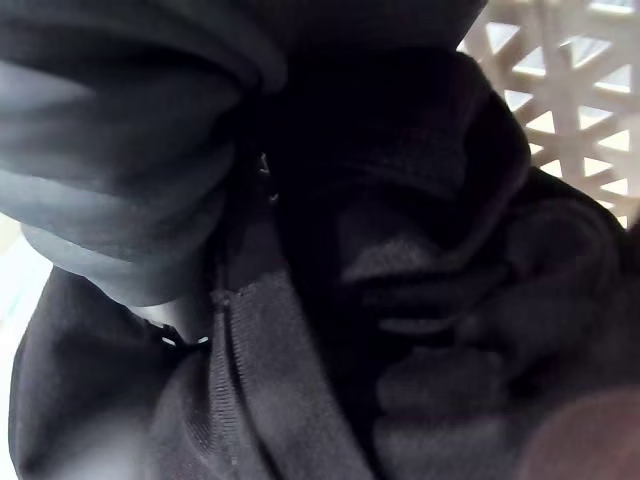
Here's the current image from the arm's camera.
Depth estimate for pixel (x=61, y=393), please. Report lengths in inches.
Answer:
About 2.9 in
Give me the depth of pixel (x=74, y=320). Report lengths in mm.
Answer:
About 77 mm
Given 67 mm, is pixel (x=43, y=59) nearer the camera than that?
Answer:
Yes
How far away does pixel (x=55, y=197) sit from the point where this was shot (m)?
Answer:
About 0.040 m
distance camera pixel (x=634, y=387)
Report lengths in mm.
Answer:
About 50 mm
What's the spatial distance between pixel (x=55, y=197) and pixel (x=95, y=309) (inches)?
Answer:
About 2.0 in
